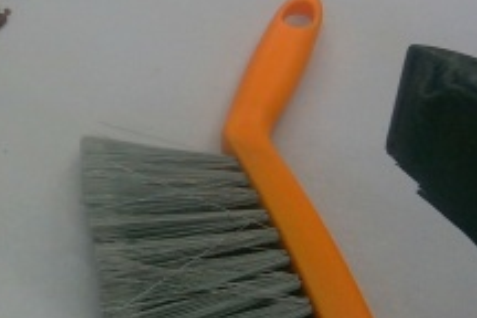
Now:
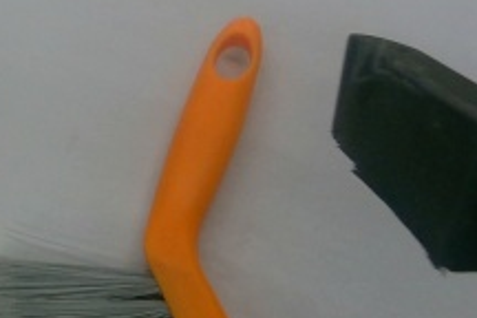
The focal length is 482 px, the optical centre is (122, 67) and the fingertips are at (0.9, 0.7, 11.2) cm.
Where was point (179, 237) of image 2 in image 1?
[256, 127]
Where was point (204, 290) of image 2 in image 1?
[279, 164]
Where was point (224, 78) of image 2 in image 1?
[292, 27]
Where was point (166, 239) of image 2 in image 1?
[244, 127]
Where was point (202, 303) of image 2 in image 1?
[278, 172]
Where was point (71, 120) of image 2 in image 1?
[154, 56]
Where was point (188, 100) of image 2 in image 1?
[261, 41]
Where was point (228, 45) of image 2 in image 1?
[294, 7]
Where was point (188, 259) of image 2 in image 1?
[265, 142]
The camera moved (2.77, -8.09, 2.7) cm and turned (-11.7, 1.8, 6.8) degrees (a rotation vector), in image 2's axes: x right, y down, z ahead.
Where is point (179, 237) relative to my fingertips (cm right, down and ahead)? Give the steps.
Match in image 1: (256, 127)
Lens distortion: small
Corrected for the turn = (256, 127) rotated by (11.7, -1.8, -6.8) degrees = (240, 13)
Disparity in y = 13 - 237 = -224 px
Pixels from centre = 13 - 67 = -54 px
Depth = (focal length * move down - pixels from centre * move ahead) / disparity = (482 * (-8.09) - (-54) * 2.7) / (-224) = (-3899.38 - (-145.8)) / (-224) = -3753.58 / (-224) = 16.8 cm
Right of the camera = (x - centre x) * depth / focal length = (179 - 122) * 16.8 / 482 = 2.0 cm
Down from the camera = (y - centre y) * depth / focal length = (237 - 67) * 16.8 / 482 = 5.9 cm
Offset = (right, down, depth) - fingertips = (2.0, 5.9, 16.8) - (0.9, 0.7, 11.2) = (1.1, 5.2, 5.6) cm
If I closed now, would that point be between the fingertips? no
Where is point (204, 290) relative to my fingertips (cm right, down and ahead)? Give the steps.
Match in image 1: (279, 164)
Lens distortion: small
Corrected for the turn = (279, 164) rotated by (11.7, -1.8, -6.8) degrees = (264, 46)
Disparity in y = 46 - 290 = -244 px
Pixels from centre = 46 - 67 = -21 px
Depth = (focal length * move down - pixels from centre * move ahead) / disparity = (482 * (-8.09) - (-21) * 2.7) / (-244) = (-3899.38 - (-56.7)) / (-244) = -3842.68 / (-244) = 15.7 cm
Right of the camera = (x - centre x) * depth / focal length = (204 - 122) * 15.7 / 482 = 2.7 cm
Down from the camera = (y - centre y) * depth / focal length = (290 - 67) * 15.7 / 482 = 7.3 cm
Offset = (right, down, depth) - fingertips = (2.7, 7.3, 15.7) - (0.9, 0.7, 11.2) = (1.8, 6.6, 4.5) cm
If I closed now, would that point be between the fingertips? no
